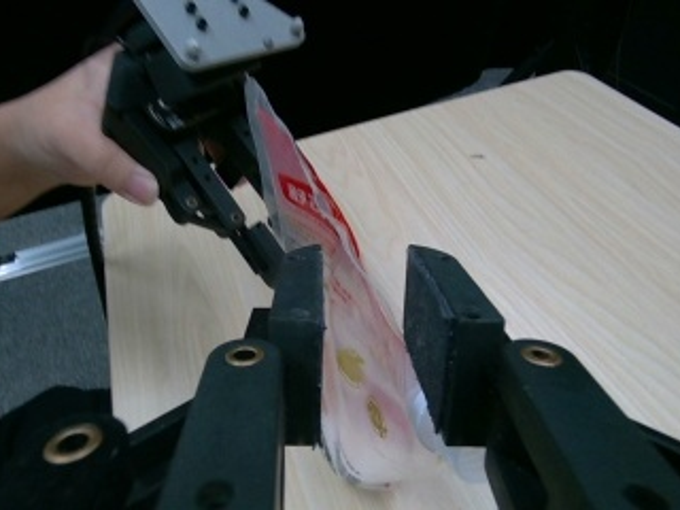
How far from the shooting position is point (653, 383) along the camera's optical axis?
0.309 metres

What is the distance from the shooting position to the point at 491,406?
7.9cm

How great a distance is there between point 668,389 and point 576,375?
30.7 centimetres

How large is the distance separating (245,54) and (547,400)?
171 millimetres

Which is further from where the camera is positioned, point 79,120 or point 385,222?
point 385,222

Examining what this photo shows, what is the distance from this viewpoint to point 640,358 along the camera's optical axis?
322 mm

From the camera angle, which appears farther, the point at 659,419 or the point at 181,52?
the point at 659,419

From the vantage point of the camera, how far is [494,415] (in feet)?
0.258

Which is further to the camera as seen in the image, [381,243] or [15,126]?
[381,243]

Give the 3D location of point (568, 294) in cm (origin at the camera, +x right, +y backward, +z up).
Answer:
(17.5, -36.0, -3.0)

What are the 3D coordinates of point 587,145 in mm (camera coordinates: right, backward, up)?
(256, -484, 113)

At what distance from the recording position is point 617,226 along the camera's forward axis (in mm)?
406

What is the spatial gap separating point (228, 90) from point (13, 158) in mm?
151

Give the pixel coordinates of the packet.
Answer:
(343, 351)

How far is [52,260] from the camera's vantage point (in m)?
1.215

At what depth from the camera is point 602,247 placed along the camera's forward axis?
1.281 ft

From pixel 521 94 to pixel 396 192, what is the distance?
23.7 centimetres

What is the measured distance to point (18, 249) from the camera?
4.093 ft
